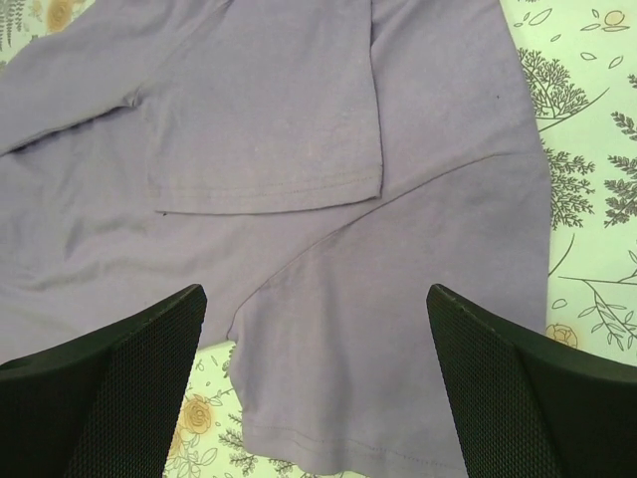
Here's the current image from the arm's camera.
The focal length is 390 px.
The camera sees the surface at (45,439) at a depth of 6.4 cm.
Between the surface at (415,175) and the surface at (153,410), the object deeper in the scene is the surface at (415,175).
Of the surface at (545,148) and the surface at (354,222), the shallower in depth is the surface at (545,148).
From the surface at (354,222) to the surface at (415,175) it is 4.6 cm.
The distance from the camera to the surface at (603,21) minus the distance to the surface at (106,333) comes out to 9.2 cm.
